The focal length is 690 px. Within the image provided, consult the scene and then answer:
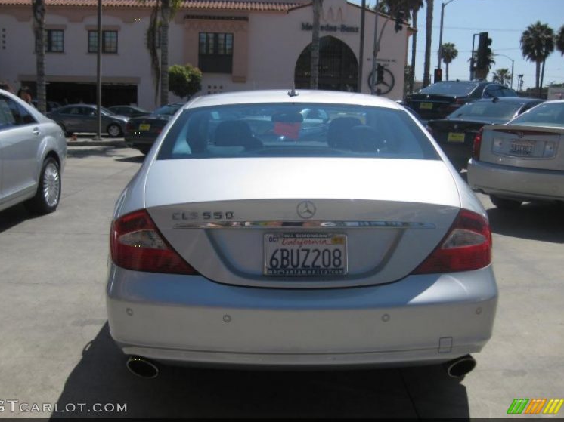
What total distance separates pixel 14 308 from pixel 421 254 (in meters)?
3.14

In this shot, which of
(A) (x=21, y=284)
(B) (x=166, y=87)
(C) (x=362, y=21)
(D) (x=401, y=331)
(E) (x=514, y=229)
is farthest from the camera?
(C) (x=362, y=21)

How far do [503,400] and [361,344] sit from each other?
1.15 m

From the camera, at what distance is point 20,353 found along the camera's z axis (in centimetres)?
407

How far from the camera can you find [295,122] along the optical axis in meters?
4.14

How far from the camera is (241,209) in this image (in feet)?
9.67

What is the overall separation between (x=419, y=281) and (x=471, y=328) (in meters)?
0.31

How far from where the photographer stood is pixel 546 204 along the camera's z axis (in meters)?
9.55

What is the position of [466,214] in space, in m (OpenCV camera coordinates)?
(0.84, 0.01, 3.10)

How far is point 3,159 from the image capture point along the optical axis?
6.79 meters

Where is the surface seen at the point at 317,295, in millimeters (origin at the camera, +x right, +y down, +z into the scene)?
(154, 362, 2935)

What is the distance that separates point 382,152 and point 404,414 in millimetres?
1380

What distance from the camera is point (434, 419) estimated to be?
3.39 meters

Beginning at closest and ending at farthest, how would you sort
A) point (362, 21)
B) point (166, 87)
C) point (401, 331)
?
point (401, 331) → point (166, 87) → point (362, 21)

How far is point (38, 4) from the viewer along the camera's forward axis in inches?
726

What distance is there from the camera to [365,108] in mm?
4196

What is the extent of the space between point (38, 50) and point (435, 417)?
18346 millimetres

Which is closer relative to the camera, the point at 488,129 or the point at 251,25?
the point at 488,129

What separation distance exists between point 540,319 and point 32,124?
225 inches

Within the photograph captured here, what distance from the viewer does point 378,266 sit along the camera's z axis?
298 cm

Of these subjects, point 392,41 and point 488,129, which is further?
point 392,41

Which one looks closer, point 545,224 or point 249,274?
point 249,274

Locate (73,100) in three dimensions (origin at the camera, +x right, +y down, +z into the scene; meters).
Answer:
(-12.83, -6.80, 42.20)
